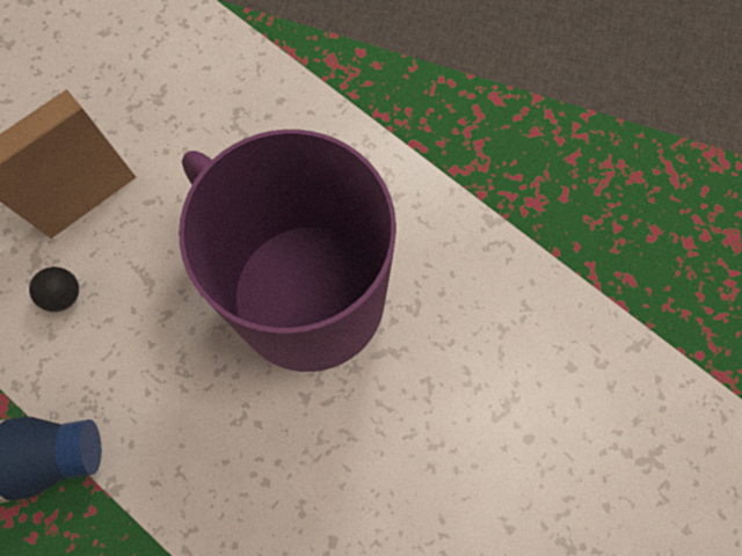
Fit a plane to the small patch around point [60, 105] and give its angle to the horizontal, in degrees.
Roughly 0 degrees.

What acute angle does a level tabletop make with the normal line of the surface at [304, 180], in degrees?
Roughly 0 degrees.

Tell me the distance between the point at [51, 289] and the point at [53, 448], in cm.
Roughly 9.2 centimeters.

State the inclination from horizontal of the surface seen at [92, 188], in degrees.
Roughly 90 degrees.

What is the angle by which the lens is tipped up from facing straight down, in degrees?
Roughly 16 degrees.

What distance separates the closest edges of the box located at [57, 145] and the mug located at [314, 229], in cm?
Roughly 6.0 centimeters.

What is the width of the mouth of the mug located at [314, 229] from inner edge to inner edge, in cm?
Roughly 9.1 centimeters.

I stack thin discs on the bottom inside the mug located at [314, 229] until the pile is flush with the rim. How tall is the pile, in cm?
Roughly 12.2 centimeters.

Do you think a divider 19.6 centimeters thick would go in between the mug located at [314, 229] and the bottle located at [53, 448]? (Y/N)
N.

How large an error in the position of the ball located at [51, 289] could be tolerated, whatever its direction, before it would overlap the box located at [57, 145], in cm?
Roughly 2.5 centimeters.

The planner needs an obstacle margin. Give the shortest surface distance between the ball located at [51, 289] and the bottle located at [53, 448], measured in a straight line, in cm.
Roughly 6.2 centimeters.

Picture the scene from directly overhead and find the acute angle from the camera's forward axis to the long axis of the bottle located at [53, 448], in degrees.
Roughly 78 degrees.

